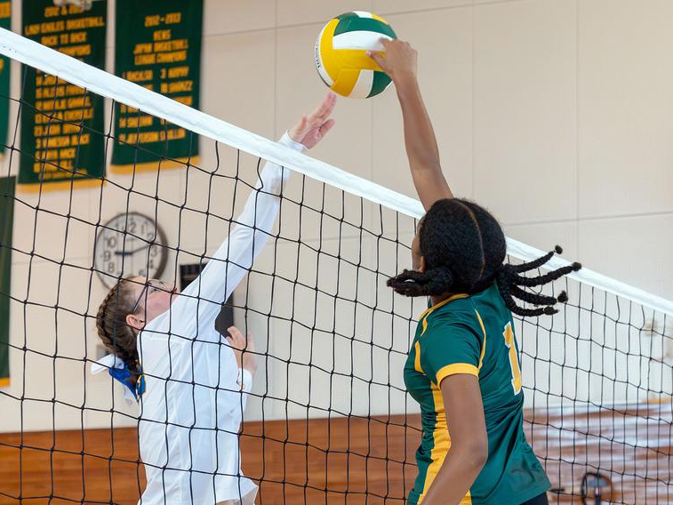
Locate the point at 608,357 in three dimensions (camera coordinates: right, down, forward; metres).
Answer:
(1.86, 0.72, 7.14)

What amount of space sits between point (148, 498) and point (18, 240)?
560cm

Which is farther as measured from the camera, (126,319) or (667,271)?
(667,271)

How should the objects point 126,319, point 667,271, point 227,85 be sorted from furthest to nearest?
point 227,85 → point 667,271 → point 126,319

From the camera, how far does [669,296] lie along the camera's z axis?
7009 millimetres

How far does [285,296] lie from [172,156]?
1.53m

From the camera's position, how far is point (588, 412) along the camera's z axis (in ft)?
22.8

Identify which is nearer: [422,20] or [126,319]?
[126,319]

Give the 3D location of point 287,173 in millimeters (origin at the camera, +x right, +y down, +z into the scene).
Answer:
(-169, -272, 3598)

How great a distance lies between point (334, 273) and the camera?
7949 millimetres

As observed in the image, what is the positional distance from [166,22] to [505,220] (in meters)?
3.33

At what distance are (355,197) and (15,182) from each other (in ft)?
10.1

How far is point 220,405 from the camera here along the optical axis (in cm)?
372

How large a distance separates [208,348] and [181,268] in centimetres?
436

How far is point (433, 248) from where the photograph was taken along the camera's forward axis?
235 cm

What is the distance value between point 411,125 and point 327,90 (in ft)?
17.1

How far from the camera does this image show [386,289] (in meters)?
7.78

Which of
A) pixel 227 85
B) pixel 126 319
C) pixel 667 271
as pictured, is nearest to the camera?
pixel 126 319

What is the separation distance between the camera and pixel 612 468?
6736 mm

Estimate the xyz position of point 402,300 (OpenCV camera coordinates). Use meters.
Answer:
(0.49, 0.35, 7.69)

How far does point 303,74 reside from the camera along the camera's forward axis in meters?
8.27

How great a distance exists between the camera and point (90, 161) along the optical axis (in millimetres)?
8618

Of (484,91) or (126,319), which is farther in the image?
(484,91)
